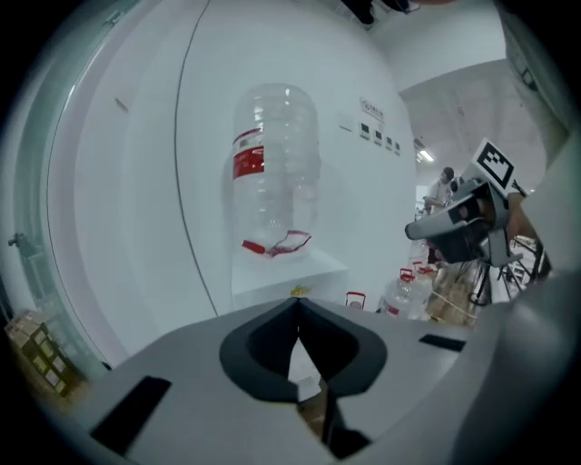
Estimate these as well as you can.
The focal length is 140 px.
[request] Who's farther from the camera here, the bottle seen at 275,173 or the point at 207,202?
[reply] point at 207,202
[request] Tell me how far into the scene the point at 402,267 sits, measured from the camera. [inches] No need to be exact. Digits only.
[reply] 43
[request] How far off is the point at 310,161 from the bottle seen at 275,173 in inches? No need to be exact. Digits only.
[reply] 4
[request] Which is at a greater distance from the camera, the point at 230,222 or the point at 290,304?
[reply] point at 230,222
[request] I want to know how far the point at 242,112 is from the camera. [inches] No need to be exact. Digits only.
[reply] 10
